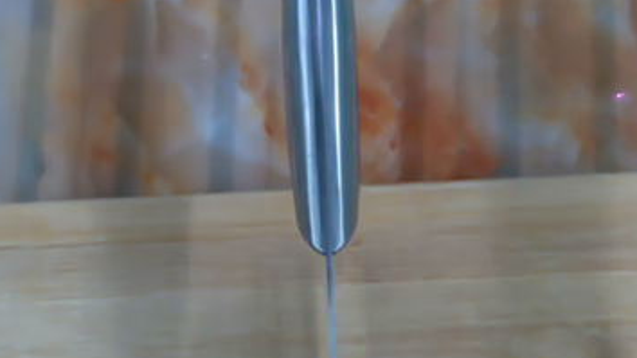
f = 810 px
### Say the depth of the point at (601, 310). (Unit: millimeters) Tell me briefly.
308 millimetres or so.

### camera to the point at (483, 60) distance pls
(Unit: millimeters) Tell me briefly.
Looks like 348 millimetres.

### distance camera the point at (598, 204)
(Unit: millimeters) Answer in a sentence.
The point at (598, 204) sits about 317 millimetres away.

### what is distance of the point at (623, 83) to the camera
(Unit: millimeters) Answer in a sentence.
That's 344 millimetres.

